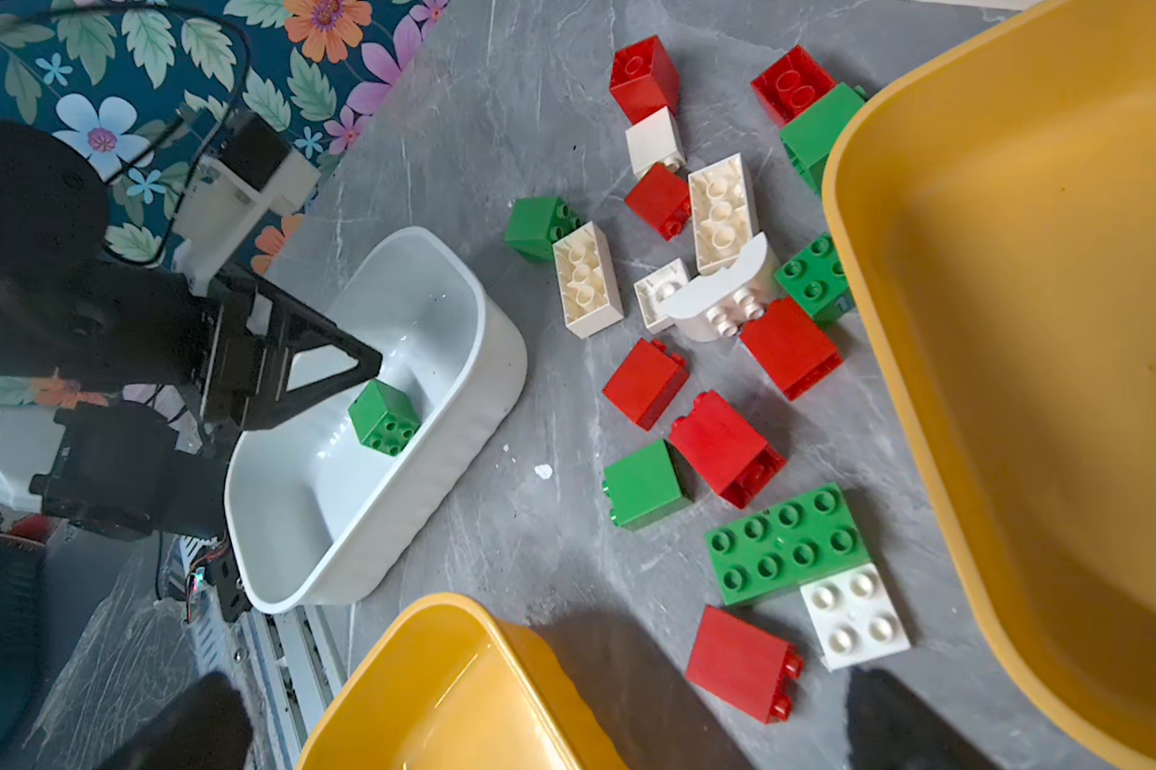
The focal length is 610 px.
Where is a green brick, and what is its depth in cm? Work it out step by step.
Position in the image: (799, 543)
Opposite edges: (715, 571), (853, 521)
Size in the image = sqrt((853 - 715)^2 + (571 - 521)^2) = 147 px
True size ≈ 6.1 cm
Distance from the camera = focal length * true size / size in the image = 610 * 6.1 / 147 = 25.3 cm
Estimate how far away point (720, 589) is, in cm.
29.3
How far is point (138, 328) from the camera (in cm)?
28.4
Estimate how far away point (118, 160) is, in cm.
67.3
